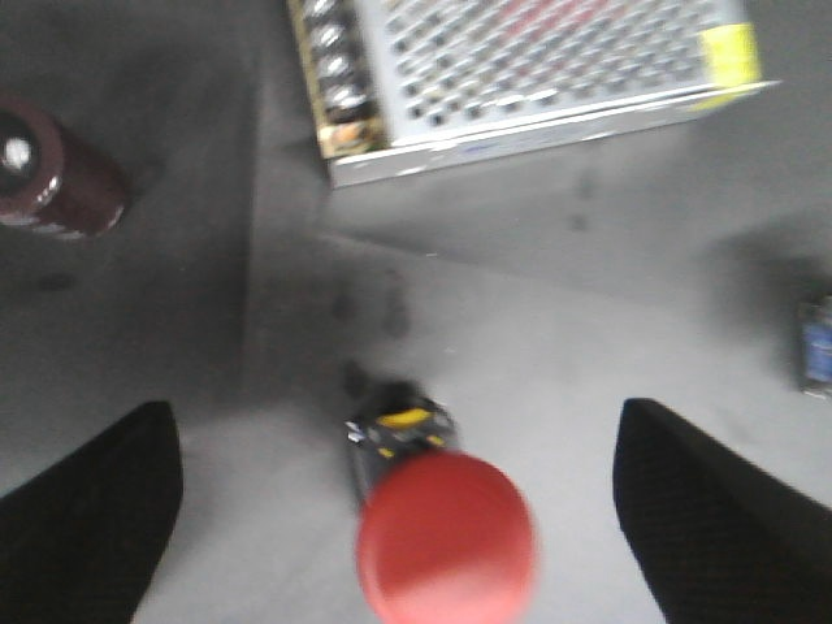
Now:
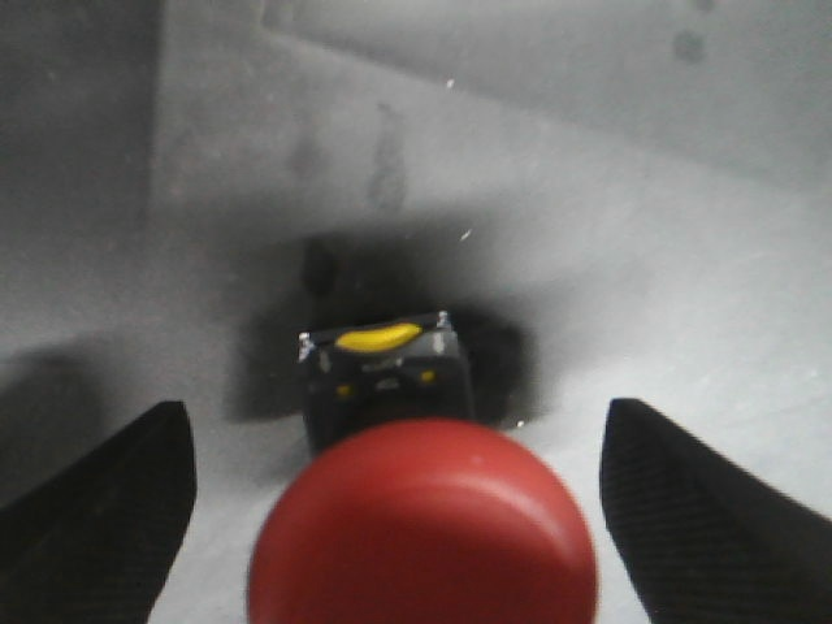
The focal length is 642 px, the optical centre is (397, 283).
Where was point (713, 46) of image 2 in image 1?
[593, 221]
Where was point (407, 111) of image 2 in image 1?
[406, 273]
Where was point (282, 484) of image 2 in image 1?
[336, 532]
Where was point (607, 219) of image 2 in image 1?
[539, 333]
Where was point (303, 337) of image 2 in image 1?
[349, 424]
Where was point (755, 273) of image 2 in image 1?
[640, 362]
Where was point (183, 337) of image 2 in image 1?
[266, 432]
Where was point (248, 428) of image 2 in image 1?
[311, 493]
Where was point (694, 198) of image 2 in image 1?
[594, 316]
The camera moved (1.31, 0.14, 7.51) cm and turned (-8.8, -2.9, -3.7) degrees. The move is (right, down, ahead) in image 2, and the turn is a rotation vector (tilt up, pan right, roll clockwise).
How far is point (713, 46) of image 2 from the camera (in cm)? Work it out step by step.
Match in image 1: (593, 221)
Lens distortion: small
Corrected for the turn = (593, 221) rotated by (8.8, 2.9, 3.7) degrees = (642, 132)
Shift in y = 132 - 46 = 86 px
Pixels from centre = 132 - 283 = -151 px
Depth = (focal length * move down - pixels from centre * move ahead) / shift = (642 * 0.14 - (-151) * 7.51) / 86 = (89.88 - (-1134.01)) / 86 = 1223.89 / 86 = 14.2 cm
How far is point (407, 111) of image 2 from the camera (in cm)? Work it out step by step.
Match in image 1: (406, 273)
Lens distortion: small
Corrected for the turn = (406, 273) rotated by (8.8, 2.9, 3.7) degrees = (443, 175)
Shift in y = 175 - 111 = 64 px
Pixels from centre = 175 - 283 = -108 px
Depth = (focal length * move down - pixels from centre * move ahead) / shift = (642 * 0.14 - (-108) * 7.51) / 64 = (89.88 - (-811.08)) / 64 = 900.96 / 64 = 14.1 cm
